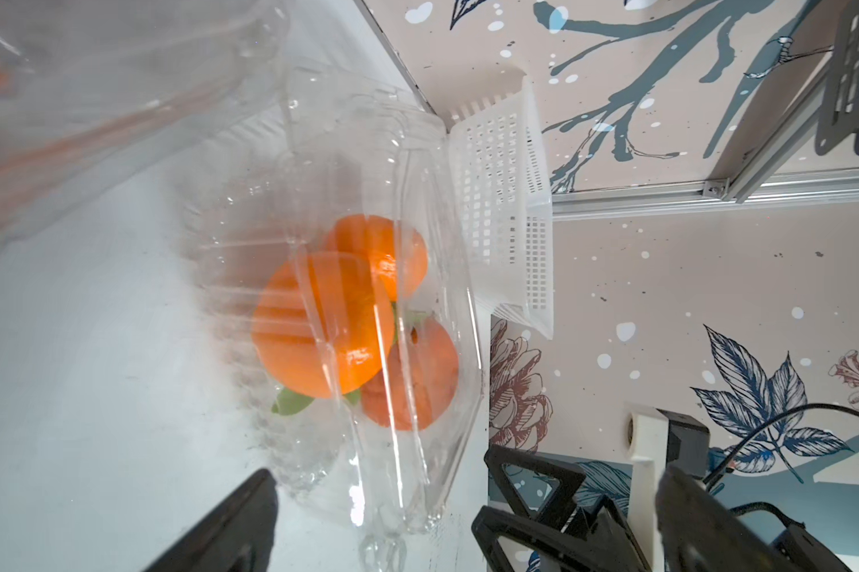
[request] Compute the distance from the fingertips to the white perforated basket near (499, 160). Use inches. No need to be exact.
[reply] 15
